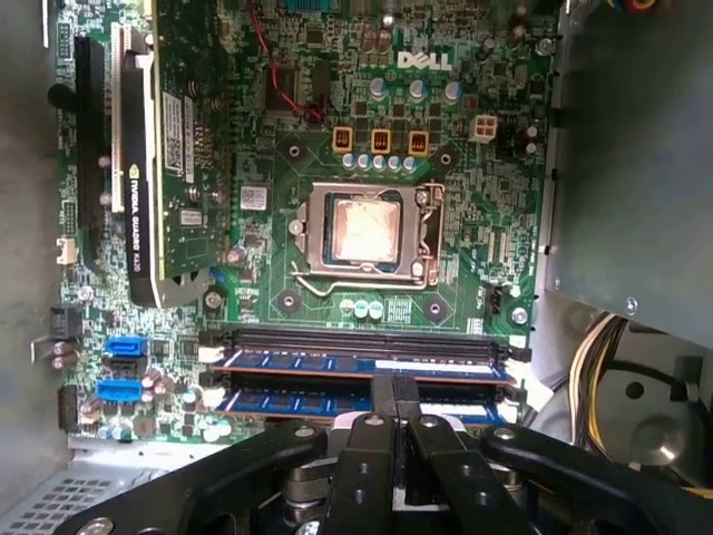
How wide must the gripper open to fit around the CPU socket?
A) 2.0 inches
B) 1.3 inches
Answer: A
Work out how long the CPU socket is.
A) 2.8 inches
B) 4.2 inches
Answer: A
